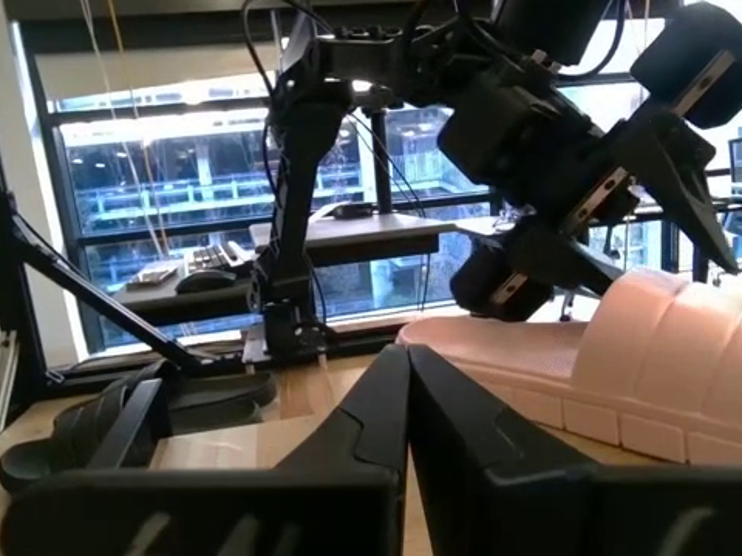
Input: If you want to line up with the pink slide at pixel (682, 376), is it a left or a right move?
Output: My answer: right.
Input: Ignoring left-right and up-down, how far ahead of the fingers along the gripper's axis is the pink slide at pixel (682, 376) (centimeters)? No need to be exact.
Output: The pink slide at pixel (682, 376) is 10 cm ahead.
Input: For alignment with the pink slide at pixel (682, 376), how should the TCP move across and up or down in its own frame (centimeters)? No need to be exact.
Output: The sideways and vertical offset from the gripper's axis to the pink slide at pixel (682, 376) is 13 cm to the right and 6 cm down.
